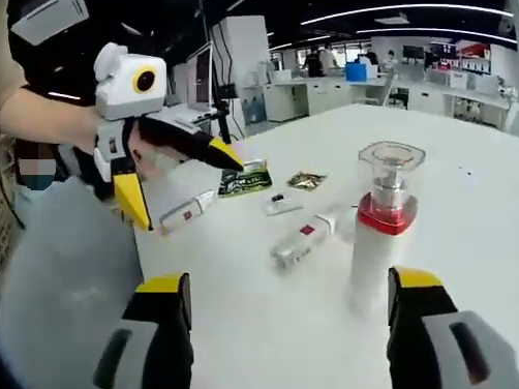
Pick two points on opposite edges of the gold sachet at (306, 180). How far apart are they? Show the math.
Actual span ≈ 6.9 cm
Endpoints: (290, 178), (321, 183)
Span in the image = sqrt((321 - 290)^2 + (183 - 178)^2) = 31 px
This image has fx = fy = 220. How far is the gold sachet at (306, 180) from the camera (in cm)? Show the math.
Depth = focal length * actual span / span in the image = 220 * 6.9 / 31 = 49.0 cm
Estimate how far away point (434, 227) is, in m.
0.271
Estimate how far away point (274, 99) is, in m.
3.813
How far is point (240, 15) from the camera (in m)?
4.008
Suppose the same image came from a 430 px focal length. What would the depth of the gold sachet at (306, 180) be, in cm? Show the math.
Depth = focal length * actual span / span in the image = 430 * 6.9 / 31 = 95.7 cm
